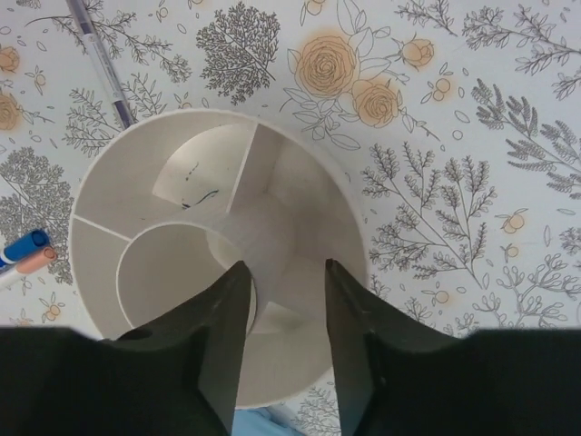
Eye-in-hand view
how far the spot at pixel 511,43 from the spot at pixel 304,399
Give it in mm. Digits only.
286

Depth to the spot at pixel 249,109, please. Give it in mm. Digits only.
245

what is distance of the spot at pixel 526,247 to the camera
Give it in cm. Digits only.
23.4

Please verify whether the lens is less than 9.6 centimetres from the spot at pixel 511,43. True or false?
false

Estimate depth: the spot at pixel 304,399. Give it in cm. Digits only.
28.3

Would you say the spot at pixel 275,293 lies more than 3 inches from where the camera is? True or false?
true

